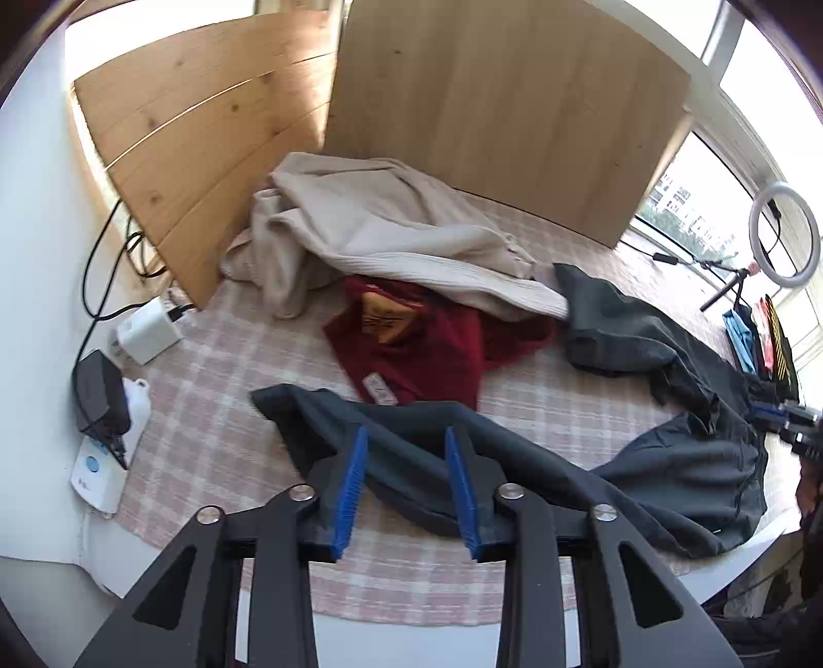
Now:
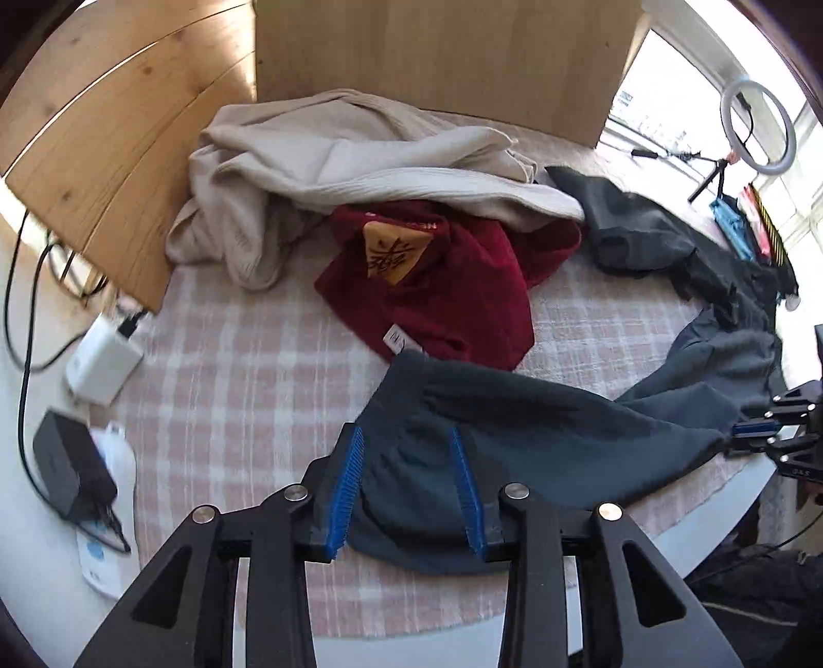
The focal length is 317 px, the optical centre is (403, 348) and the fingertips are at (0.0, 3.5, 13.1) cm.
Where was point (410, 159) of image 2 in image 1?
[418, 245]
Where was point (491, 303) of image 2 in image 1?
[451, 375]
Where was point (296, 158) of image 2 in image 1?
[332, 225]
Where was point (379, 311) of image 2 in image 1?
[366, 360]
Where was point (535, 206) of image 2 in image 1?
[514, 302]
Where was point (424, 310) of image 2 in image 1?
[399, 367]
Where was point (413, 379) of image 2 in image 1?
[375, 414]
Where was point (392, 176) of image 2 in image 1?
[396, 259]
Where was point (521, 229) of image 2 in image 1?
[502, 318]
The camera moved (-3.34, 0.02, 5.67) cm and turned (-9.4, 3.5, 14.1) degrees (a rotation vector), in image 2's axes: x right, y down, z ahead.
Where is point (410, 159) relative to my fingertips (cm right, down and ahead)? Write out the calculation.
Same point in image 1: (418, 245)
Lens distortion: noticeable, but triangulation still works here
With the camera's turn undone = (418, 245) rotated by (9.4, -3.5, -14.1) degrees = (365, 186)
Parallax in x = 365 - 410 = -45 px
Pixels from centre = 365 - 403 = -38 px
Depth = (focal length * move right - pixels from centre * move ahead) / parallax = (317 * (-3.34) - (-38) * 5.67) / (-45) = (-1058.78 - (-215.46)) / (-45) = -843.32 / (-45) = 18.7 cm
Right of the camera ~ 0.4 cm
Down from the camera ~ -12.8 cm
Offset = (right, down, depth) - fingertips = (0.4, -12.8, 18.7) - (0.0, 3.5, 13.1) = (0.4, -16.3, 5.6) cm
If I closed now, would that point be between the fingertips? no
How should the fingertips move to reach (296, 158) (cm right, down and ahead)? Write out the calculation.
Same point in image 1: (332, 225)
Lens distortion: too large to triangulate
Depth by eye ~ 18.1 cm
Right of the camera ~ -7.4 cm
Down from the camera ~ -13.1 cm
Offset = (right, down, depth) - fingertips = (-7.4, -13.1, 18.1) - (0.0, 3.5, 13.1) = (-7.4, -16.6, 5.0) cm
If I closed now, would that point be between the fingertips? no
